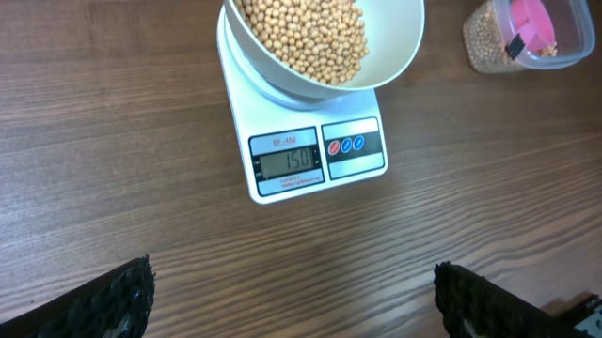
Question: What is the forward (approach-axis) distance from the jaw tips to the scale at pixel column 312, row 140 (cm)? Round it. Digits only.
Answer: 21

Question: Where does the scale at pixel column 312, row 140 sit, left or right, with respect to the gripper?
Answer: right

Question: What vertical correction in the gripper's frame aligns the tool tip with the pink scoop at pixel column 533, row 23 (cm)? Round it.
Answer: up 7

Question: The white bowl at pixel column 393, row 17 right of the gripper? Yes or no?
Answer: Yes.

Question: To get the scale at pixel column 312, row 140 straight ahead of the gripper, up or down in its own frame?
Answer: down

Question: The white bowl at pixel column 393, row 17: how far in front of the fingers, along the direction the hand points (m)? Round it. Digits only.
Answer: 0.24

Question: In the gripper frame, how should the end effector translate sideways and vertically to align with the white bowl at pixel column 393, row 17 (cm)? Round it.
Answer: right 8; up 8

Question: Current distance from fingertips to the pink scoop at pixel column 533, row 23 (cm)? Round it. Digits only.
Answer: 43

